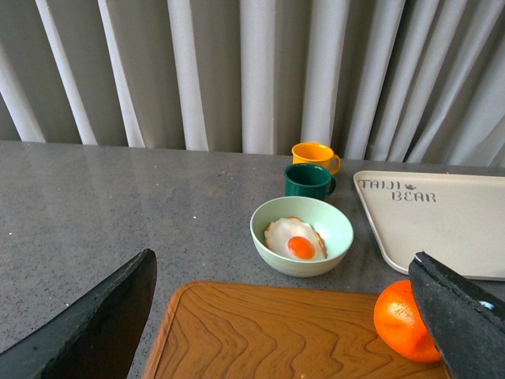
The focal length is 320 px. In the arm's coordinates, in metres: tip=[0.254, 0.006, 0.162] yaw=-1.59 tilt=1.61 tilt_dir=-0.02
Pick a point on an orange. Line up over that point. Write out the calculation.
Orange: at (402, 322)
Going straight down, the gripper lands: below the image
Error right in the image ≈ 0.131 m
Error up in the image ≈ 0.114 m
Image right, in the arm's axes = (cos(yaw), sin(yaw)) = (cos(-1.59), sin(-1.59)) = (-0.019, -1.000)
Image up, in the arm's axes = (-sin(yaw), cos(yaw)) = (1.000, -0.019)
Move = error right * image right + error up * image up = 0.131 * (-0.019, -1.000) + 0.114 * (1.000, -0.019) = (0.112, -0.133) m
Target = tip + move = (0.254, 0.006) + (0.112, -0.133) = (0.366, -0.127) m
Length of the move = sqrt(0.112^2 + (-0.133)^2) = 0.174 m
Lined up already (within 0.02 m)? 0.174 >= 0.02, so no
